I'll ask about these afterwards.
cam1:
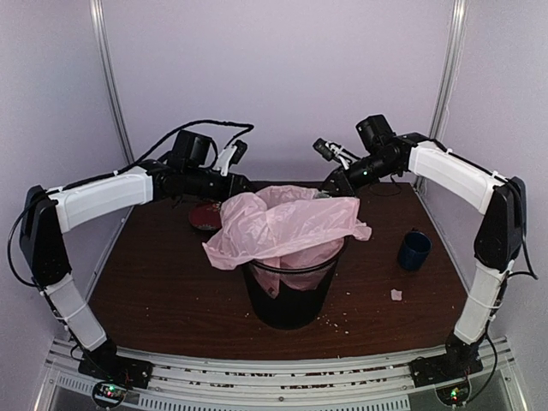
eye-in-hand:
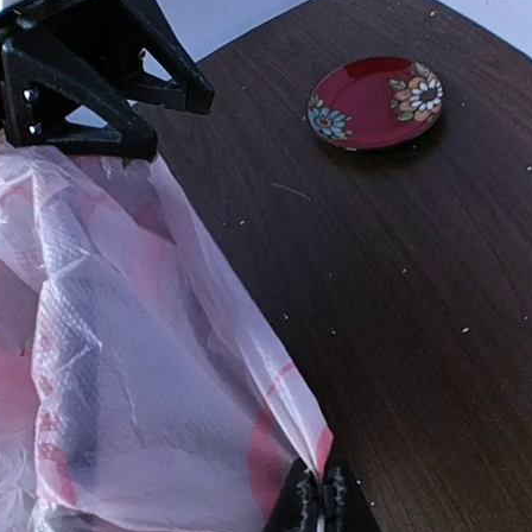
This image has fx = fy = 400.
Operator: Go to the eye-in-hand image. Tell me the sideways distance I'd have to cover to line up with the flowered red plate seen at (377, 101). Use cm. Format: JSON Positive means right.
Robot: {"right_cm": 6.9}
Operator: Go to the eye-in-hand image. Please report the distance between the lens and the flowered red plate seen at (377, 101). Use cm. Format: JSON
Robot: {"answer_cm": 44.1}
